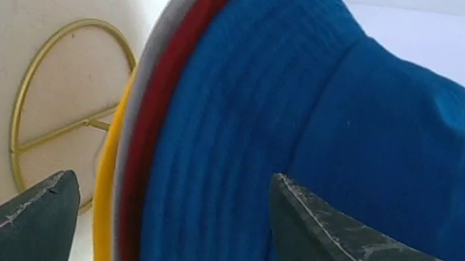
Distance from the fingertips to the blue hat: sixty-seven millimetres.
